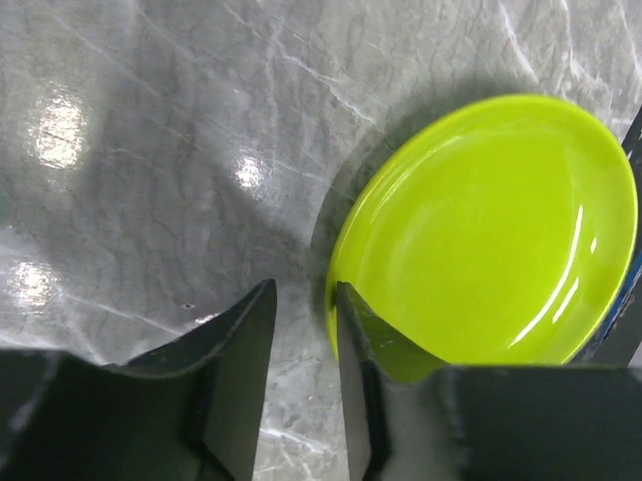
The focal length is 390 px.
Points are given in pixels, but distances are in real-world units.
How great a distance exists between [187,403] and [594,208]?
211mm

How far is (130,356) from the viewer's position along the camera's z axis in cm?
13.9

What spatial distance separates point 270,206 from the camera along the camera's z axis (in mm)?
142

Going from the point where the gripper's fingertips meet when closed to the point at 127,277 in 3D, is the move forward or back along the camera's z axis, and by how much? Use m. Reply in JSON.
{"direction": "back", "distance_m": 0.020}

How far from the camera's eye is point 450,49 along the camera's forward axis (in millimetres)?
150

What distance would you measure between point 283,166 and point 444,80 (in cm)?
7.4

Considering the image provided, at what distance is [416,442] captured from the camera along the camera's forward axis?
0.04m

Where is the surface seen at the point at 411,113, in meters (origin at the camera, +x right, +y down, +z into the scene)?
(0.036, -0.051, 0.153)

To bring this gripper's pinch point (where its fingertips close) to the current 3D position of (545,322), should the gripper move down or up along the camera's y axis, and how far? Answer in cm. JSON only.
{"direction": "down", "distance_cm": 2.5}

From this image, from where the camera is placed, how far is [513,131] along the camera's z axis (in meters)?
0.16

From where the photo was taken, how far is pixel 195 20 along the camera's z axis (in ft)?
0.37

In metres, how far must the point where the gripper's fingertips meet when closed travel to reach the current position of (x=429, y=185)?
0.07

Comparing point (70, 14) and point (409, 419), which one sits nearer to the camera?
point (409, 419)

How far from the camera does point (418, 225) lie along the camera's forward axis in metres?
0.16

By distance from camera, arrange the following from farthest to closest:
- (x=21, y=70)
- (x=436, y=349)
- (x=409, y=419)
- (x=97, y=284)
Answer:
(x=436, y=349) → (x=97, y=284) → (x=21, y=70) → (x=409, y=419)

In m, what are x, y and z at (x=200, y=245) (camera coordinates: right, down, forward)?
(-0.041, 0.001, 0.136)

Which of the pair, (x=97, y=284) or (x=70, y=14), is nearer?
(x=70, y=14)

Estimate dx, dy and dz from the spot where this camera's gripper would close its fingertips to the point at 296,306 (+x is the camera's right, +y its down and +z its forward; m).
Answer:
(-0.004, 0.008, 0.012)

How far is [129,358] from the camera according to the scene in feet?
0.46

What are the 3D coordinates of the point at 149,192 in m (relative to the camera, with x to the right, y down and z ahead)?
(-0.054, -0.016, 0.124)

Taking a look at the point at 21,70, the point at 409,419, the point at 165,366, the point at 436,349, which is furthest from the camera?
the point at 436,349

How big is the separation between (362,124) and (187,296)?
9.0 cm

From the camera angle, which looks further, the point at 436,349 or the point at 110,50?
the point at 436,349

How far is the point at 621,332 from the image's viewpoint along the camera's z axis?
276mm

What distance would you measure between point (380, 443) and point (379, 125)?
12.0 cm

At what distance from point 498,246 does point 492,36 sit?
8.9 cm

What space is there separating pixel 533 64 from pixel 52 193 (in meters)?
0.19
